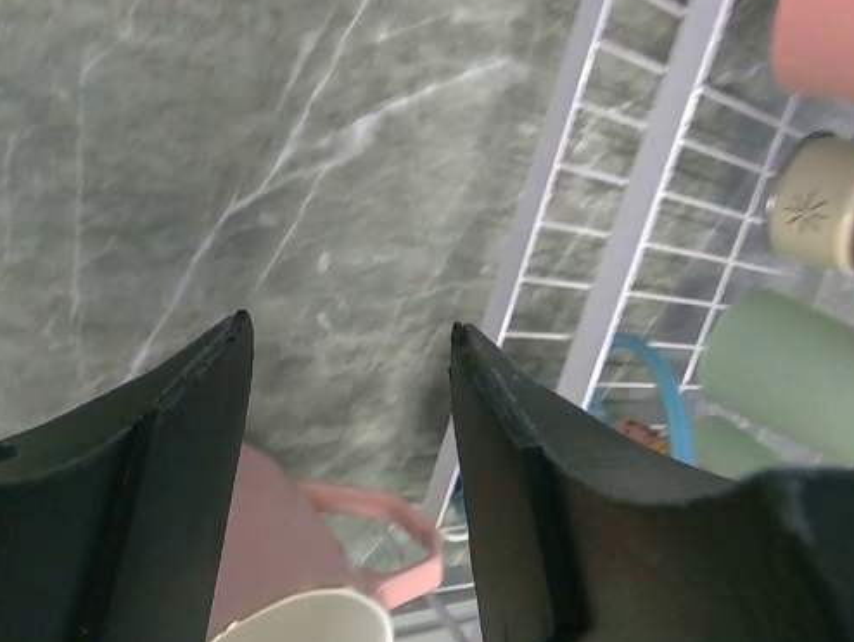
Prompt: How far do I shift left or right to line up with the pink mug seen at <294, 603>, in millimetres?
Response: Best guess: 19 millimetres to the left.

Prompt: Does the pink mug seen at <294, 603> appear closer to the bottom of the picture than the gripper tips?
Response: Yes.

